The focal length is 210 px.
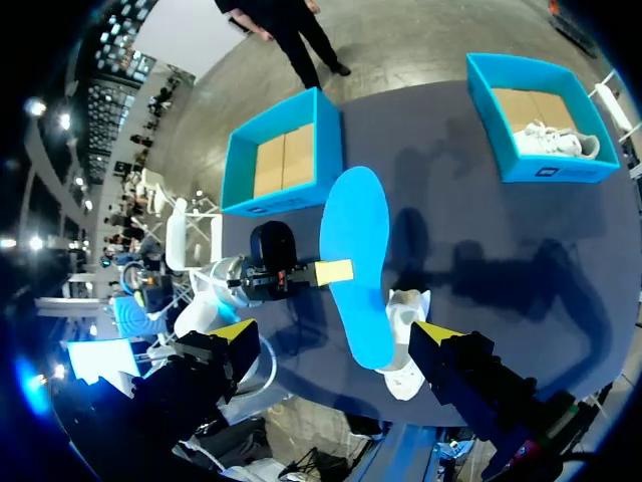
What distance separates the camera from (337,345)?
54.3cm

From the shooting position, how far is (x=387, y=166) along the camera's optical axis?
497 mm

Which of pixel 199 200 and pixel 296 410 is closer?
pixel 296 410

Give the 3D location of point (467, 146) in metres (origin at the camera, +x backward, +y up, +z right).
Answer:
(-0.398, 0.246, 0.324)

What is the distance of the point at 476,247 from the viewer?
1.286 feet

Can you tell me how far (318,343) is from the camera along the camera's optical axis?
0.572m

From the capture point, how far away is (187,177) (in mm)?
2765

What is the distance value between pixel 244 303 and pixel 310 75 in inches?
69.83

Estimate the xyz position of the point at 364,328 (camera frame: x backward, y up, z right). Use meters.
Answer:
(-0.240, -0.099, 0.036)

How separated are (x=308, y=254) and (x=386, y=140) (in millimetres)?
384

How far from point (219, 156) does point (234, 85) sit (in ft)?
4.552

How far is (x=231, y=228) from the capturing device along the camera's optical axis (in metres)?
0.784

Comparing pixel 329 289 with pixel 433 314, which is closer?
pixel 433 314

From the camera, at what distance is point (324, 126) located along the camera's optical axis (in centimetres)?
46.8

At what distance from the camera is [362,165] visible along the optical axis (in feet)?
1.734

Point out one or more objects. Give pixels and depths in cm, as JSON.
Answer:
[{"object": "insole", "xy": [358, 261], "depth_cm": 23.1}]

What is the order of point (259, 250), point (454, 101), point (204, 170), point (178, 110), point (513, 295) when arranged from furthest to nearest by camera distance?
point (178, 110), point (204, 170), point (454, 101), point (513, 295), point (259, 250)

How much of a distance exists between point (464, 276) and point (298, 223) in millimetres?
472
